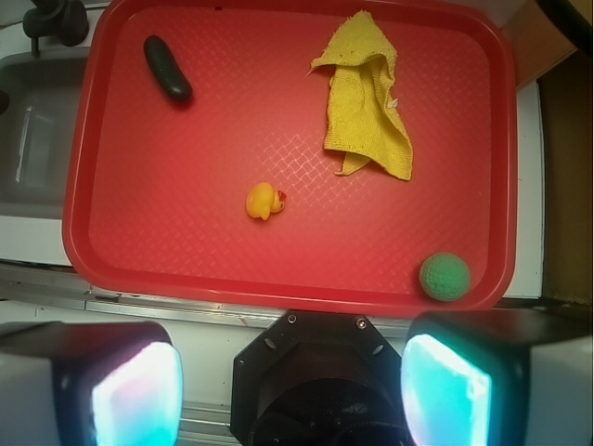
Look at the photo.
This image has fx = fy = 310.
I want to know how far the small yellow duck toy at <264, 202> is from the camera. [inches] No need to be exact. ~11 inches
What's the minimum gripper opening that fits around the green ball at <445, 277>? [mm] ~42 millimetres
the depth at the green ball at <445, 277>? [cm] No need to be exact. ~25 centimetres
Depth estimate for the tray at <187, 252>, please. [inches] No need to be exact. ~11 inches
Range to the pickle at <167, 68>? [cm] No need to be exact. ~27 centimetres
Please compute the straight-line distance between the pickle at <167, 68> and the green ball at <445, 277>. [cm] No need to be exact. ~31 centimetres
